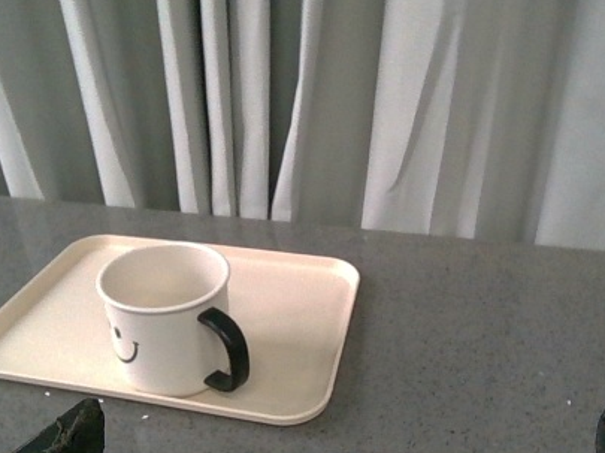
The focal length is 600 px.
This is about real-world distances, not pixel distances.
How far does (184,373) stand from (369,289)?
21.6 cm

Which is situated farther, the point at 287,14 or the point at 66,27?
the point at 66,27

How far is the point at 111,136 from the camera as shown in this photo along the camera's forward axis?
27.10 inches

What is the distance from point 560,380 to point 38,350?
419 mm

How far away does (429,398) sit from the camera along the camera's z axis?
432mm

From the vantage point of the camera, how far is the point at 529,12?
54.4 centimetres

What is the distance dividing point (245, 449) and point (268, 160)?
35.9 cm

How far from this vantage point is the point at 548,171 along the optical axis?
0.606 metres

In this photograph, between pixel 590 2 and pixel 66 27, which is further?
pixel 66 27

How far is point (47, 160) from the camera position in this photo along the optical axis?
0.746 m

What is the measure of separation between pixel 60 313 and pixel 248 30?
12.66 inches

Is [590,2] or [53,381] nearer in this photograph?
[53,381]

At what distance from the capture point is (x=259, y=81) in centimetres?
62.1

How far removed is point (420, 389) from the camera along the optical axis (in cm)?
44.0

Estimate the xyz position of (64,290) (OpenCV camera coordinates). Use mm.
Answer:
(-227, 62, 562)

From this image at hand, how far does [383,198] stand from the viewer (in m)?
0.648

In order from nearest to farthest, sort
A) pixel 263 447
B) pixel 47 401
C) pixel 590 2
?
pixel 263 447
pixel 47 401
pixel 590 2

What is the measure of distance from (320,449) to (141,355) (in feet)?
0.457

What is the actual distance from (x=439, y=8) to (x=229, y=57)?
0.218m

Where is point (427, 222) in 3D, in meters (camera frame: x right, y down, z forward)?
(0.136, -0.004, 0.650)

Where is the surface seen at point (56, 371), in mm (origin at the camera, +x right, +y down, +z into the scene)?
(-194, 114, 457)

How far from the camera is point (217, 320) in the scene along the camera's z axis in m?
0.393

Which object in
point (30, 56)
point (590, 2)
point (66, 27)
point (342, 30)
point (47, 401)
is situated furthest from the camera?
point (30, 56)
